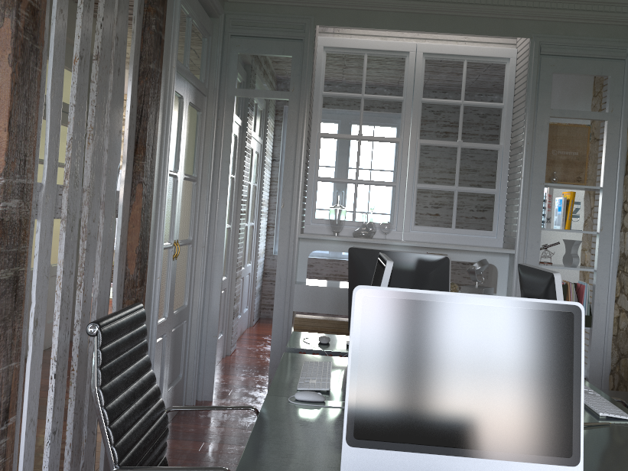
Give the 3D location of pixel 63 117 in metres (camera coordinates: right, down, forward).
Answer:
(-2.18, -1.03, 5.85)

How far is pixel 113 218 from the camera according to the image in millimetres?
2868

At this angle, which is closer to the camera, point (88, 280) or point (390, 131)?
point (88, 280)

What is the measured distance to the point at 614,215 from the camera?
15.1 ft

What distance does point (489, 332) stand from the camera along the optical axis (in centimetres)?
142

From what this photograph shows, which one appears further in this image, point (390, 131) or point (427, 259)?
point (390, 131)

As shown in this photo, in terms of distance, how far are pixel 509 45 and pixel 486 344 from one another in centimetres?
405

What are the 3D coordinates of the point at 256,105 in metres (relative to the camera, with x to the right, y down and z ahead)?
(-0.60, -1.37, 7.09)

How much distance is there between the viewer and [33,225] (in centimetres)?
211

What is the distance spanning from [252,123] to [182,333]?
2.64 meters

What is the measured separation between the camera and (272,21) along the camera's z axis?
463 centimetres

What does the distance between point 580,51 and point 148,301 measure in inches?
129

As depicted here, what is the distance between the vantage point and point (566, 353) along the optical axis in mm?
1407

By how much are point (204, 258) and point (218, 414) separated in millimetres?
1027

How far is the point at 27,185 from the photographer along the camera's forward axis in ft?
6.44

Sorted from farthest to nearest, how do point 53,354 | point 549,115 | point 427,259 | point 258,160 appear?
point 258,160 → point 549,115 → point 427,259 → point 53,354

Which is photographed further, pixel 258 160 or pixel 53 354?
pixel 258 160

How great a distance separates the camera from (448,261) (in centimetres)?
294

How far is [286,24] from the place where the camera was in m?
4.65

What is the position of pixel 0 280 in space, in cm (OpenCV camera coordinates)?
(-86, 12, 185)

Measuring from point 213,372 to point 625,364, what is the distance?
2736mm

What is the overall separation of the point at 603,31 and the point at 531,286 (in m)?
2.78

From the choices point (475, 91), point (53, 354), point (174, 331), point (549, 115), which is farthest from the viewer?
point (475, 91)
